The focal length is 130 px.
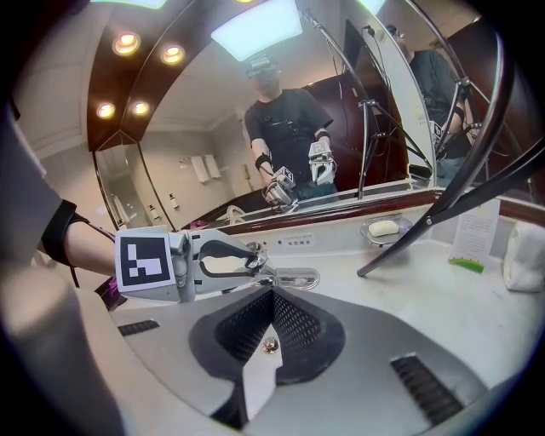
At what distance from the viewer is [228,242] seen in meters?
0.21

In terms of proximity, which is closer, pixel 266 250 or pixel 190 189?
pixel 266 250

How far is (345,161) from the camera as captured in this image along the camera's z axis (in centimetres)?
90.4

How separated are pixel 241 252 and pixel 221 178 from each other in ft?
6.47

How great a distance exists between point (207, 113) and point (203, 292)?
221.4 centimetres

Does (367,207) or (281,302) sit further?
(367,207)

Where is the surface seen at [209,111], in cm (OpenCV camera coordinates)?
(-90.2, -154.3, 137.6)

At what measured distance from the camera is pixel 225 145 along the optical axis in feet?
5.82

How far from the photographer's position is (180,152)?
1.33m

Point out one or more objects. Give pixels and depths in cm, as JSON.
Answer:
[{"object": "faucet", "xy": [271, 275], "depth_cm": 30.9}]

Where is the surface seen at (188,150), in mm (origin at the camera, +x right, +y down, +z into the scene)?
(-1154, -951, 1427)

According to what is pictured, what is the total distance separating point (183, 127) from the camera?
132.8 centimetres

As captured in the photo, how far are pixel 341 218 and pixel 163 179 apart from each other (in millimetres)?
1702

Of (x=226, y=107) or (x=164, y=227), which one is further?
(x=226, y=107)

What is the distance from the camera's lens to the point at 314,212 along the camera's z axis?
1.004 ft

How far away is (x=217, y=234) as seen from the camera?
0.21 meters

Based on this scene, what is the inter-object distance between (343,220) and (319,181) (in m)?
0.27

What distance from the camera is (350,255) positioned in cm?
29.7
